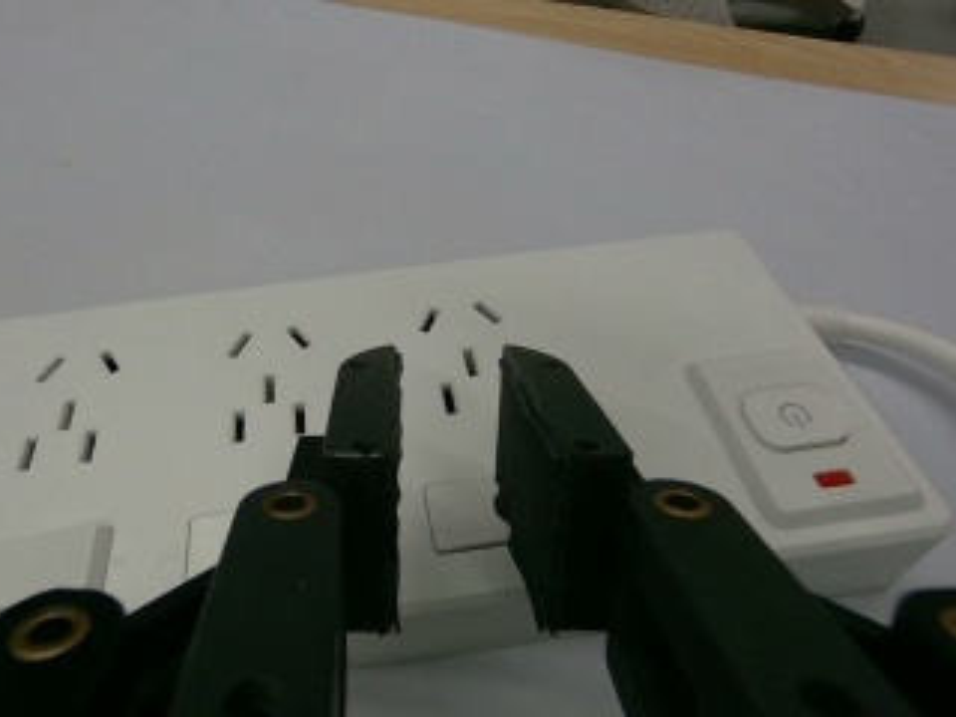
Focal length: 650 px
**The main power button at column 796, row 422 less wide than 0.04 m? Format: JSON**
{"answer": true}

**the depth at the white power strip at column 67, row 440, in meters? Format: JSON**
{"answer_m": 0.134}

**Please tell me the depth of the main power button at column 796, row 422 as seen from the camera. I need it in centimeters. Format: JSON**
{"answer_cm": 12.2}

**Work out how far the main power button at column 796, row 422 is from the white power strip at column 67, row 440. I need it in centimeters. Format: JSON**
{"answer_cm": 14.4}

